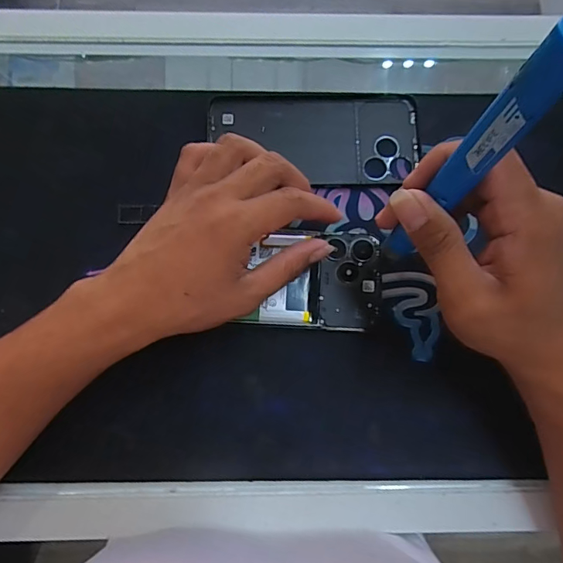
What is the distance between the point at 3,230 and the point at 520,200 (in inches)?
13.62

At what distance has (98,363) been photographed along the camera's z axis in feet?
0.891

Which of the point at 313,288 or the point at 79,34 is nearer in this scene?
the point at 313,288

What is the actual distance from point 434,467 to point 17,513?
28.5 centimetres

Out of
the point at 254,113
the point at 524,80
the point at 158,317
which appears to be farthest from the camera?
the point at 254,113

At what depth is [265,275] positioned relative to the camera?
0.278 meters

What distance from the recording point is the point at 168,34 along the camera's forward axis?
14.57 inches

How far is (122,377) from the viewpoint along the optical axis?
1.006ft

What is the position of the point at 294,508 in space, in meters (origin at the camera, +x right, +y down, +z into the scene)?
(0.009, 0.154, 0.302)

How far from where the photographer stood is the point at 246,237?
262 millimetres

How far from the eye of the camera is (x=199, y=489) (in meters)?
0.309

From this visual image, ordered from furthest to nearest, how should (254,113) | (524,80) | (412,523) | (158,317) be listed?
(254,113) > (412,523) > (158,317) > (524,80)

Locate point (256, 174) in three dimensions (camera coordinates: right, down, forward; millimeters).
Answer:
(-15, -66, 273)

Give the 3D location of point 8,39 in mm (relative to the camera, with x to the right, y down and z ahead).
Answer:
(-226, -200, 369)

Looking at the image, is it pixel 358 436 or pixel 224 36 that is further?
pixel 224 36

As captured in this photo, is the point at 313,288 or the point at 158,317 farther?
the point at 313,288

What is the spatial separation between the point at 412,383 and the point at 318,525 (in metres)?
0.116

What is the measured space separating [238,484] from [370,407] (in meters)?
0.107

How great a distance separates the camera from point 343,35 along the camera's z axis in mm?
393

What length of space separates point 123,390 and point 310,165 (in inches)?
8.50

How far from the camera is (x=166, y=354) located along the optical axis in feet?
1.030

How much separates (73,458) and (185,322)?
0.424 feet

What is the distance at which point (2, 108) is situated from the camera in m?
0.344
